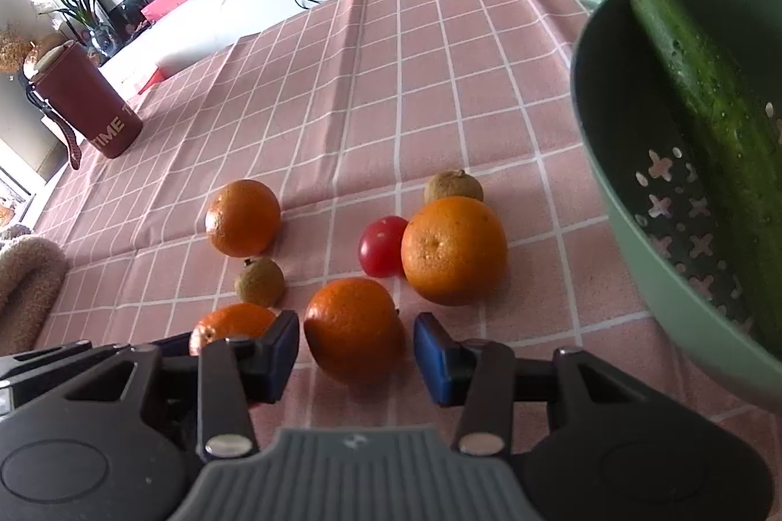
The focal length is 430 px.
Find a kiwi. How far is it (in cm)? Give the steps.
Position in the image: (259, 284)
Edges: (239, 275), (285, 287)
Size in pixels = sqrt((285 - 239)^2 + (287 - 275)^2) = 48 px
Real size: about 2.4 cm
Distance = focal length * real size / size in pixels = 430 * 2.4 / 48 = 21.5 cm
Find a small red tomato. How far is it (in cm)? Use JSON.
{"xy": [380, 243], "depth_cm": 18.7}
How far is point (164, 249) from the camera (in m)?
0.299
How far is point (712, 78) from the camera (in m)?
0.102
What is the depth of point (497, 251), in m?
0.154
